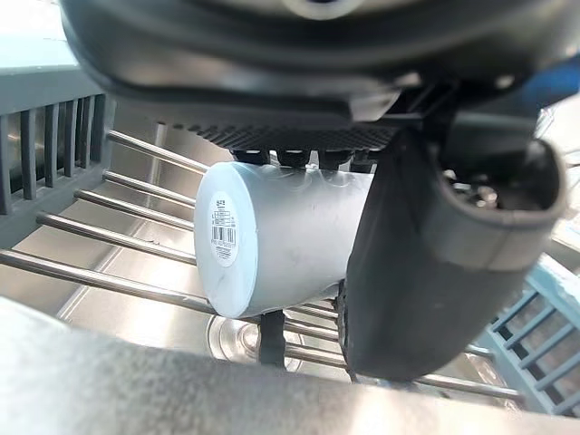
<question>Given 20 cm, is the cup at pixel (272, 237) nearer the camera than that? Answer yes or no.</question>
<answer>yes</answer>
<question>Camera distance of the spot at pixel (264, 184) (cm)?</question>
<answer>Close to 9.2 cm.</answer>
<question>So is the spot at pixel (401, 339) further from the camera than 3 cm, would you say? Answer yes or no.</question>
<answer>yes</answer>
